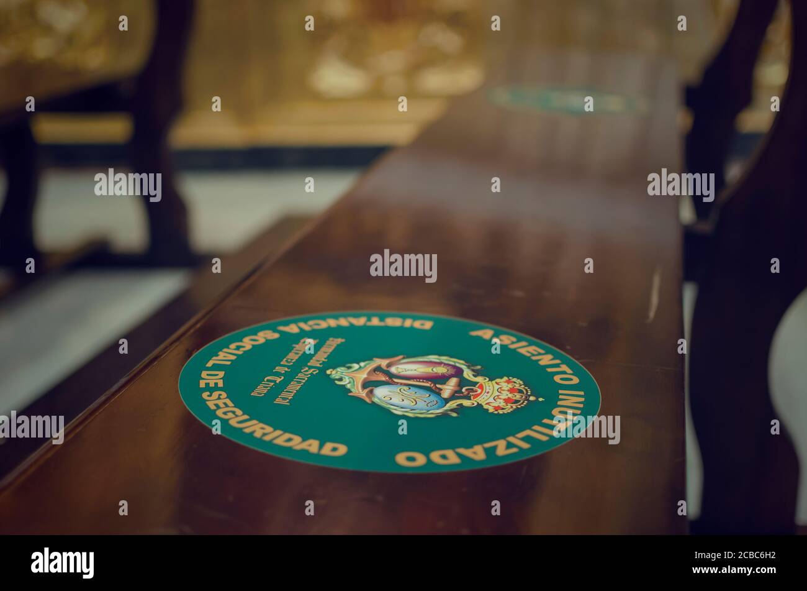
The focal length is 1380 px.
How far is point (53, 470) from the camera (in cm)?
73.7
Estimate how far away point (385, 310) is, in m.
0.970
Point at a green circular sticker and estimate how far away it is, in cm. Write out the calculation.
Pixel: (389, 393)
Edge pixels: (179, 383), (599, 399)
Apparent size = √((599 − 179)² + (399 − 383)²) = 420 px
True size ≈ 25.0 cm
Depth = focal length × true size ÷ apparent size = 1380 × 25.0 ÷ 420 = 82.1 cm
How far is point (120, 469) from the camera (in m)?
0.737
